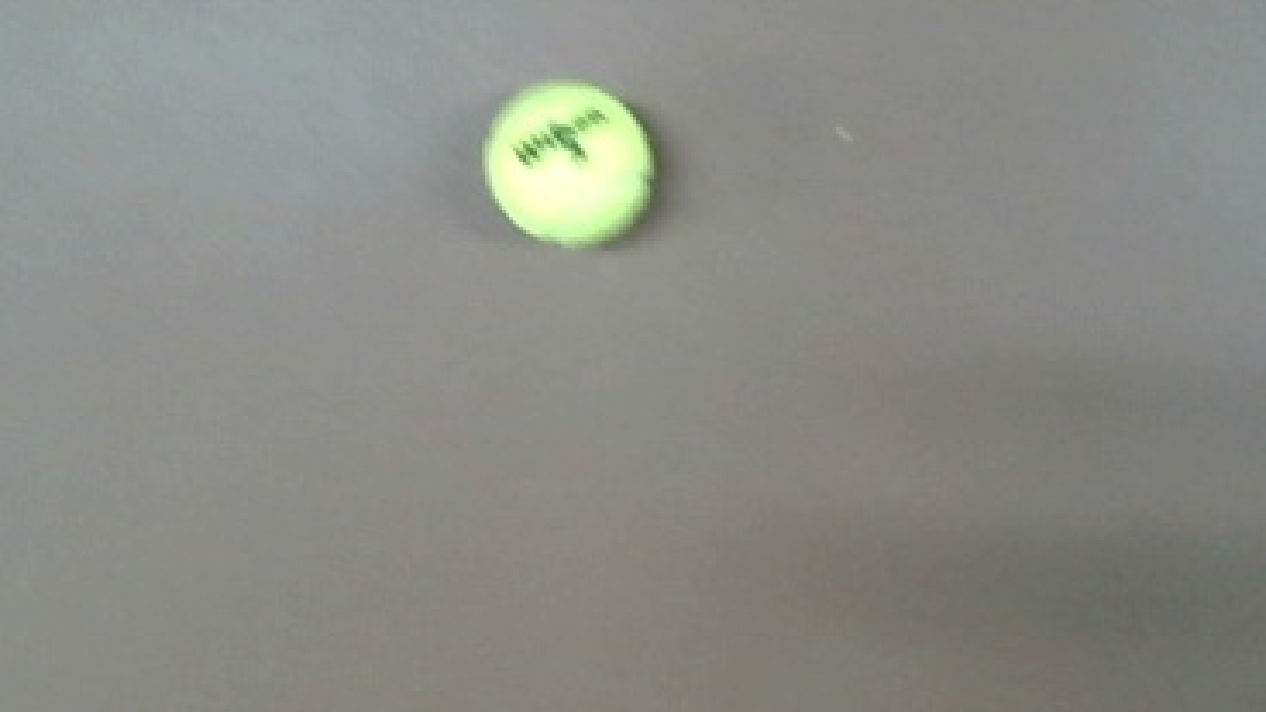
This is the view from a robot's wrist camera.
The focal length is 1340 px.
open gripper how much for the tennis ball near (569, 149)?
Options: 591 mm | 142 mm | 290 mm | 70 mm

70 mm

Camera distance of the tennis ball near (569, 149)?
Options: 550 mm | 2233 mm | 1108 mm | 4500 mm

550 mm

